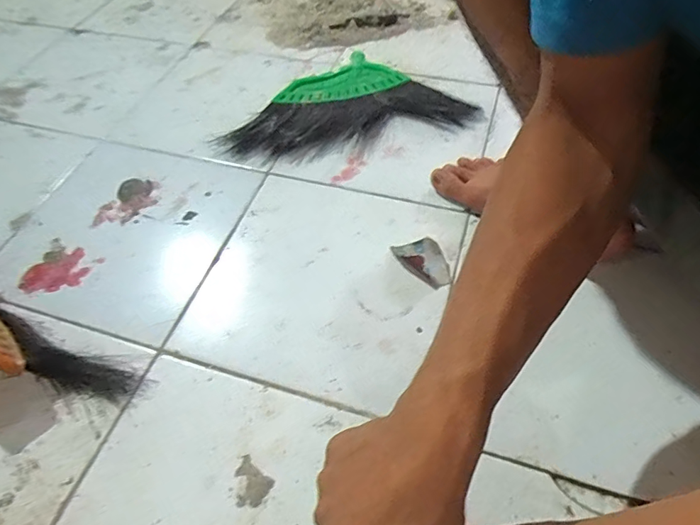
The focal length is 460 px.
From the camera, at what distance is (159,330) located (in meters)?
0.543

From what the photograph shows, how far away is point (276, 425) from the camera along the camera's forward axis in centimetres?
46.8

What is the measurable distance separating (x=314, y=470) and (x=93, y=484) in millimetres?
215

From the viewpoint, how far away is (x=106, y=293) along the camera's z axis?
56.9 centimetres

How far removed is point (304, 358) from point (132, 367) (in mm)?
193

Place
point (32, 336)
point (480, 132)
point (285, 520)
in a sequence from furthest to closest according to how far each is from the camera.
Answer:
point (480, 132) > point (32, 336) > point (285, 520)

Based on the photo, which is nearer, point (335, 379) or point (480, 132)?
point (335, 379)

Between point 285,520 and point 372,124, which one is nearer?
point 285,520

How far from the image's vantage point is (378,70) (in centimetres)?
80.6

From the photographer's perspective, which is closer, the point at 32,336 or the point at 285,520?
the point at 285,520

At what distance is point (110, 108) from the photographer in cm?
80.9

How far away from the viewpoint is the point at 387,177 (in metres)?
0.671

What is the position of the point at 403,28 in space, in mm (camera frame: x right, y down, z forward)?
(105, -461, 907)

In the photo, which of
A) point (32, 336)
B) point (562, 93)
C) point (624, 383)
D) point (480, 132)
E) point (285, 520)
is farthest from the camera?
point (480, 132)

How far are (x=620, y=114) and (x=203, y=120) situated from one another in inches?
24.93

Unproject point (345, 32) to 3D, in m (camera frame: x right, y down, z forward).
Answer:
(-0.008, -0.452, 0.906)

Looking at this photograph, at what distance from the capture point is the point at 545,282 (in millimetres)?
295

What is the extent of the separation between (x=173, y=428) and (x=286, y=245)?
252 mm

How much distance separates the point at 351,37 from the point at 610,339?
713mm

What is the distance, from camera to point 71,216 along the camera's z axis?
25.53 inches

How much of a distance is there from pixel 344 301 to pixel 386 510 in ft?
0.993

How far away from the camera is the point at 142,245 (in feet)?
2.011

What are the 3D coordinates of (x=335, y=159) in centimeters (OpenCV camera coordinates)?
(-2.1, -15.5, 69.5)
